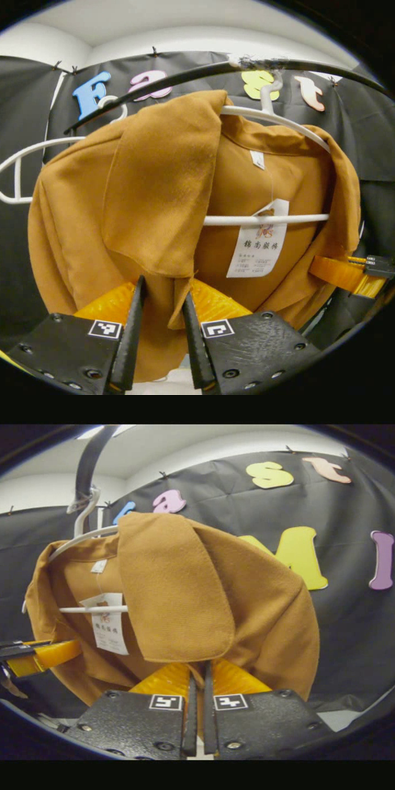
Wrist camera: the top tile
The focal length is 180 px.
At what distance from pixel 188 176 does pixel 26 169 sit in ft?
2.794

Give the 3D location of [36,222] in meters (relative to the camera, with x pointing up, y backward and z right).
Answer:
(-0.019, -0.081, -0.106)

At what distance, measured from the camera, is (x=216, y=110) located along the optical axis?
3.92 inches

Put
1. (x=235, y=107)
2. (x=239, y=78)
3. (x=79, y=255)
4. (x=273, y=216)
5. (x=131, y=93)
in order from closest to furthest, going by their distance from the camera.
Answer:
(x=79, y=255)
(x=235, y=107)
(x=273, y=216)
(x=131, y=93)
(x=239, y=78)

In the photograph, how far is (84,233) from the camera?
8.5 cm

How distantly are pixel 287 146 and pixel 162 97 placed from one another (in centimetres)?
68.8

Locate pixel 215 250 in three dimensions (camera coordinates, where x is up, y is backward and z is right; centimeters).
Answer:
(-4.7, -13.3, 1.5)

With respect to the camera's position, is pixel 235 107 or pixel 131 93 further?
pixel 131 93

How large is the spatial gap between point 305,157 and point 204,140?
0.125 meters

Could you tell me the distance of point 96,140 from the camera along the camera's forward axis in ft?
0.278

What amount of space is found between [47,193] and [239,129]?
0.150 metres

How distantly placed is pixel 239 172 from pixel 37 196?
0.476 ft

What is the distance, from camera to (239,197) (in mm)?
132

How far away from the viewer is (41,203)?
7.8 centimetres

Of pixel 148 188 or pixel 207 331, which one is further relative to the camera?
pixel 148 188

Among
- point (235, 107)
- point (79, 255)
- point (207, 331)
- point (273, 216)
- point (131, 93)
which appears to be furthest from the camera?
point (131, 93)

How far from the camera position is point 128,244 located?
0.305ft

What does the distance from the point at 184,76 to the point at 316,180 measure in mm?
185

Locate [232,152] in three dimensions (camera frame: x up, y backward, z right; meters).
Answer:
(0.040, -0.133, 0.029)

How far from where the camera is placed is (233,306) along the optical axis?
8.2 centimetres

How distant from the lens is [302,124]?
0.600 meters

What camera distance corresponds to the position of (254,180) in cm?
13.6

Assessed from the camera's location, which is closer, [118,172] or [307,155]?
[118,172]
